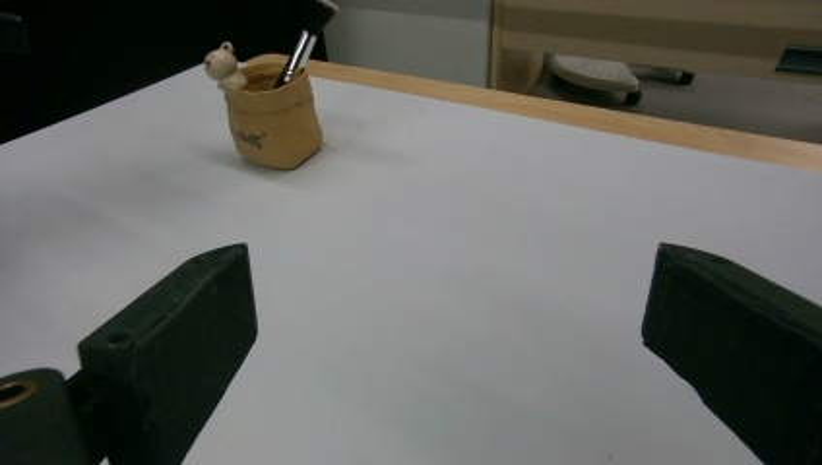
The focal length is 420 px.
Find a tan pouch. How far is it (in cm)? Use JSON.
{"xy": [272, 113], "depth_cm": 35.4}
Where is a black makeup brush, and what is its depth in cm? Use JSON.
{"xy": [313, 30], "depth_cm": 35.5}
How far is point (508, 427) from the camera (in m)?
0.202
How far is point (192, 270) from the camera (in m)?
0.079
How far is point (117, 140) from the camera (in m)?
0.466
